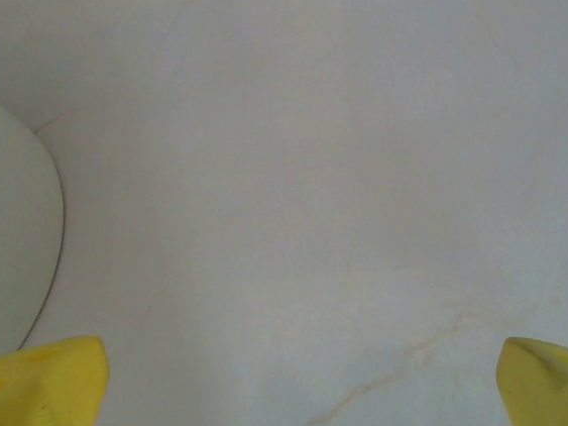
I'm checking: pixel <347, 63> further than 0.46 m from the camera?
No
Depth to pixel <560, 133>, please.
0.19 m
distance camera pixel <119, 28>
0.28 m
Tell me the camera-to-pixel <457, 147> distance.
0.20 m
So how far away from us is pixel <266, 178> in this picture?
0.22 m
